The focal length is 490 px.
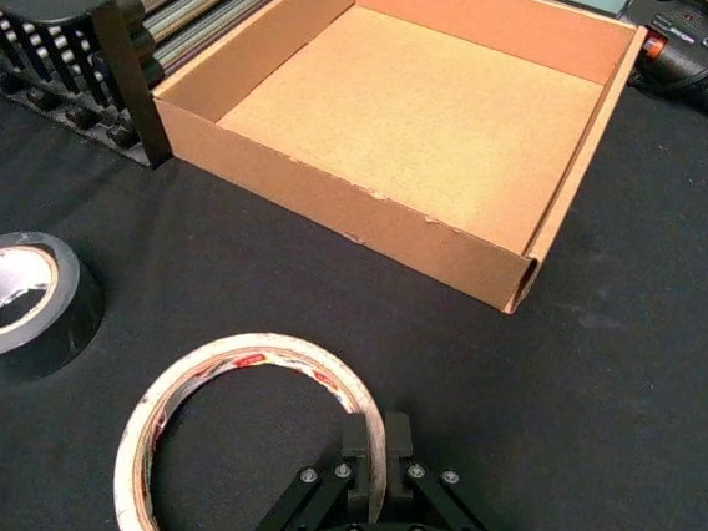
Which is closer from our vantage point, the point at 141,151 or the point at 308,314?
the point at 308,314

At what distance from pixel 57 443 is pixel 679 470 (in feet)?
0.757

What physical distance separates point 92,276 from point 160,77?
0.103 meters

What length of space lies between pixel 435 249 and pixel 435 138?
0.097 metres

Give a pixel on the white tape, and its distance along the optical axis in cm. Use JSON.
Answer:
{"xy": [256, 345], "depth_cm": 19.6}

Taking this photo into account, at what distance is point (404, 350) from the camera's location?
204 mm

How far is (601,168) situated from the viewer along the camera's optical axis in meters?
0.269

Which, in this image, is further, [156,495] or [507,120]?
[507,120]

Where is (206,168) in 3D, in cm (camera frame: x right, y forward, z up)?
(-7.9, 26.3, 5.1)

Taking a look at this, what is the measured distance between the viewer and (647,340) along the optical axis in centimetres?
20.7

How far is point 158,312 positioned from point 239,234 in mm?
53

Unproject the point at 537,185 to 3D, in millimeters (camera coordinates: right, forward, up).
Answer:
(97, 259, 42)

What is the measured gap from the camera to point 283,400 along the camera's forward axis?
0.629 ft

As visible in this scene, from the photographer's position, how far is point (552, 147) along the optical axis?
0.906 feet

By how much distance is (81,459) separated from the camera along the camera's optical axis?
0.178 m

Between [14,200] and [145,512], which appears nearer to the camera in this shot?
[145,512]

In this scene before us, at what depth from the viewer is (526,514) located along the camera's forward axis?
0.550 feet

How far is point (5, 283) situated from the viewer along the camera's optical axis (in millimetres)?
211
